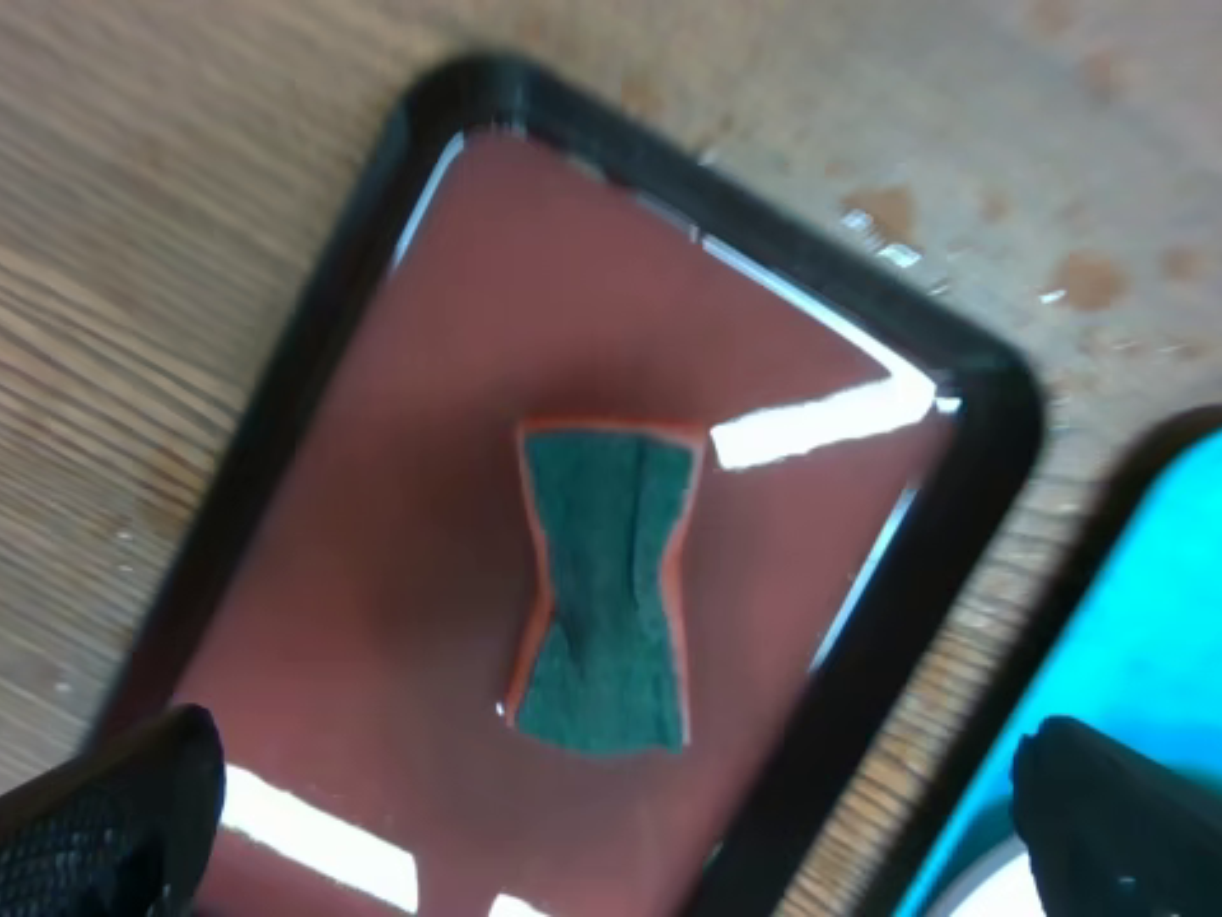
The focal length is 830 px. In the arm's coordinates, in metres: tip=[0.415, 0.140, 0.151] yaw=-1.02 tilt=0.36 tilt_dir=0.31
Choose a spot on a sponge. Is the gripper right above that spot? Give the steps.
Sponge: at (609, 592)
Going straight down, the gripper lands at: (578, 534)
Offset right in the picture ≈ 0.008 m
Offset up in the picture ≈ -0.016 m
Picture right, in the arm's axes = (cos(yaw), sin(yaw)) = (cos(-1.02), sin(-1.02)) = (0.523, -0.852)
Picture up, in the arm's axes = (-sin(yaw), cos(yaw)) = (0.852, 0.523)
Move = offset right × picture right + offset up × picture up = 0.008 × (0.523, -0.852) + (-0.016) × (0.852, 0.523) = (-0.009, -0.015) m
Goal = tip + move = (0.415, 0.140) + (-0.009, -0.015) = (0.406, 0.125) m
Distance to move = √((-0.009)² + (-0.015)²) = 0.017 m
Lined up (within 0.02 m)? 0.017 < 0.02, so yes
